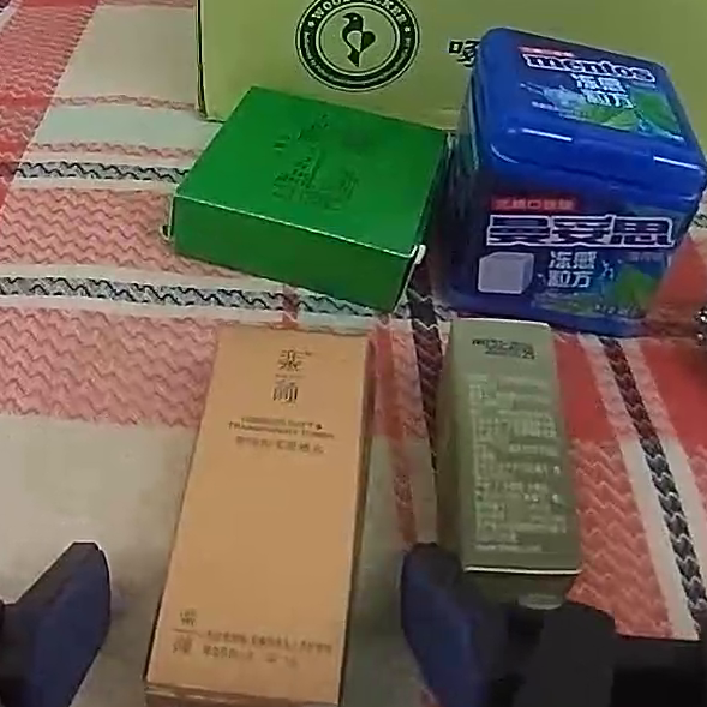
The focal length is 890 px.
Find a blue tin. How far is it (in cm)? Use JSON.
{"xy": [579, 175], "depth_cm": 18.7}
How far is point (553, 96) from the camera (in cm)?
19.2
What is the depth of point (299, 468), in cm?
14.8
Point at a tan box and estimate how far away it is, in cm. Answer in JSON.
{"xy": [252, 625], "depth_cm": 12.9}
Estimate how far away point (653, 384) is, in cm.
20.8
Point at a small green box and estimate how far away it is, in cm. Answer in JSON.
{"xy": [305, 192], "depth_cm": 21.9}
